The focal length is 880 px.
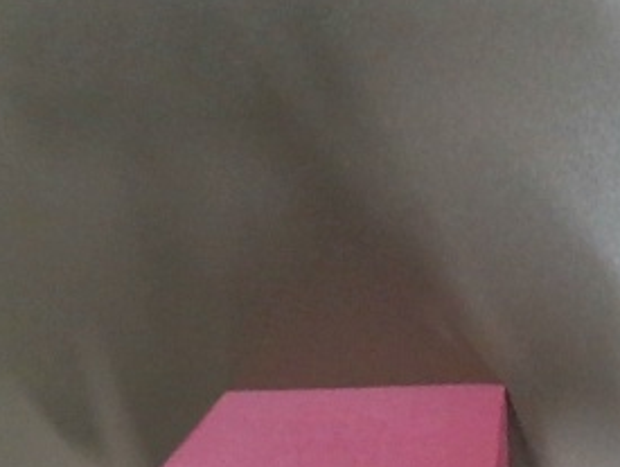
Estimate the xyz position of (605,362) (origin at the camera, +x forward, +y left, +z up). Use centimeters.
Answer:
(16.5, -5.7, -2.5)

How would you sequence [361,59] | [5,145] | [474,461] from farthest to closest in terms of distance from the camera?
[5,145] → [361,59] → [474,461]

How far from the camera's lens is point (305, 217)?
6.79 inches

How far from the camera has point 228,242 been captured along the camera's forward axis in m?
0.18

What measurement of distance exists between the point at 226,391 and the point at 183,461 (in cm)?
3.4

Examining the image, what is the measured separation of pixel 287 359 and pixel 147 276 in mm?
33

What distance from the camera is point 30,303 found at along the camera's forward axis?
190 mm

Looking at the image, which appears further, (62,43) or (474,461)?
(62,43)

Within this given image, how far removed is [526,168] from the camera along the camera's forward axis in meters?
0.16

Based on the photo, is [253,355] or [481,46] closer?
[481,46]

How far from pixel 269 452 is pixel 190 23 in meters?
0.08

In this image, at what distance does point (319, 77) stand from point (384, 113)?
14 millimetres

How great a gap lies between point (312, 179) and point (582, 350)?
62 mm

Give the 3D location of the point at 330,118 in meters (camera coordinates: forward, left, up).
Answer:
(0.167, -0.004, 0.022)

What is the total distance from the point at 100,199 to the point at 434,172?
68 millimetres

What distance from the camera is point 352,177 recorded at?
0.553 ft

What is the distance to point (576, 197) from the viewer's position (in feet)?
0.52

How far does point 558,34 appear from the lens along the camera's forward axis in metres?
0.15

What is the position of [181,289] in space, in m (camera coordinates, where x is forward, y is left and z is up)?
(0.182, 0.026, -0.011)

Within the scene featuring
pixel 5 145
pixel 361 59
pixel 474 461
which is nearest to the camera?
pixel 474 461

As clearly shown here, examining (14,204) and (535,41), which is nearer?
(535,41)

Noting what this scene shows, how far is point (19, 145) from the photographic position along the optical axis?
183mm

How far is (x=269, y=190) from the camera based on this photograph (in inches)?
6.81
